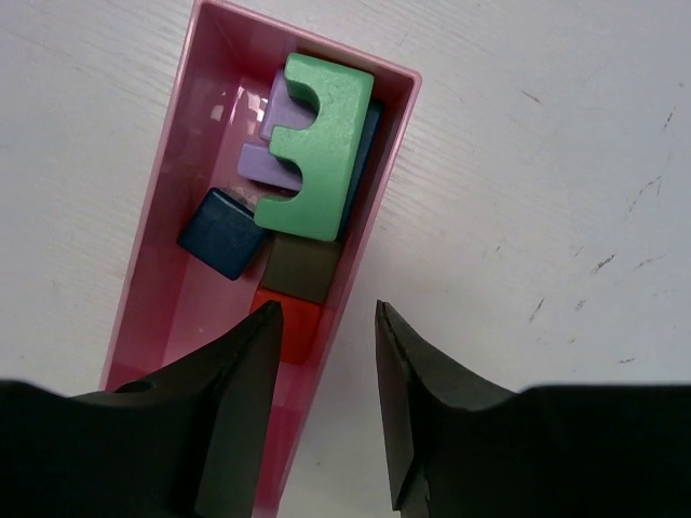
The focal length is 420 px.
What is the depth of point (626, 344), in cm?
23.8
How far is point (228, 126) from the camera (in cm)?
19.9
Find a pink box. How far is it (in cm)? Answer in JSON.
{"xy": [178, 304], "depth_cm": 21.3}
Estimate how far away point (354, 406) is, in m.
0.231
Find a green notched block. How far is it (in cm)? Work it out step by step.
Location: (322, 150)
Opposite edges: (291, 234), (332, 63)
Size in the image = sqrt((332 - 291)^2 + (234 - 63)^2) = 176 px
Real size: about 5.8 cm
Distance from the camera = focal length * real size / size in the image = 420 * 5.8 / 176 = 13.8 cm
